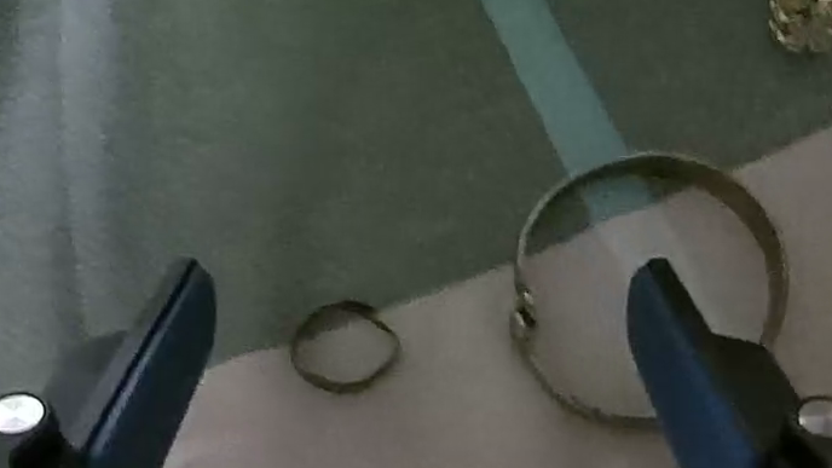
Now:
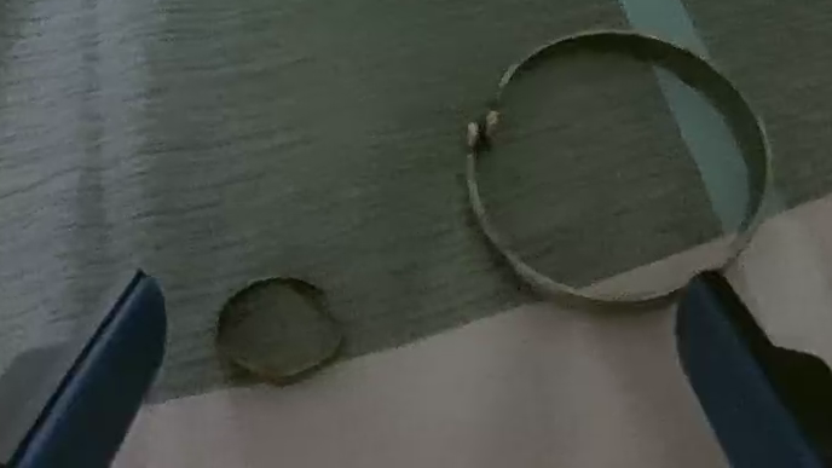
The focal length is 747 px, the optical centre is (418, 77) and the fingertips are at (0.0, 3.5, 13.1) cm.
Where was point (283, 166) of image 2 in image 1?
[215, 202]
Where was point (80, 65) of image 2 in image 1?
[49, 133]
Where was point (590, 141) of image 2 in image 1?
[472, 161]
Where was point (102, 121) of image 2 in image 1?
[68, 176]
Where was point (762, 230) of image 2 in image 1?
[634, 222]
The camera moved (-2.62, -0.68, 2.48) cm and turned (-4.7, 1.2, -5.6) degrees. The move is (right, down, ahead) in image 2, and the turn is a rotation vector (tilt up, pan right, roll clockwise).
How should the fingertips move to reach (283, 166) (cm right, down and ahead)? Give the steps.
Match in image 1: (215, 202)
Lens distortion: too large to triangulate
Depth ≈ 14.0 cm
Right of the camera = (x − centre x) × depth ÷ focal length = (283 − 418) × 14.0 ÷ 747 = -2.5 cm
Down from the camera = (y − centre y) × depth ÷ focal length = (166 − 77) × 14.0 ÷ 747 = 1.7 cm
From the fingertips = (right, down, depth) − fingertips = (-2.5, 1.7, 14.0) − (0.0, 3.5, 13.1) = (-2.5, -1.8, 0.9) cm
Between the fingers? maybe
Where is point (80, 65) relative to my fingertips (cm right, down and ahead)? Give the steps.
Match in image 1: (49, 133)
Lens distortion: too large to triangulate
Depth ≈ 15.1 cm
Right of the camera ≈ -7.4 cm
Down from the camera ≈ -0.2 cm
From the fingertips = (right, down, depth) − fingertips = (-7.4, -0.2, 15.1) − (0.0, 3.5, 13.1) = (-7.4, -3.7, 2.0) cm
Between the fingers? no
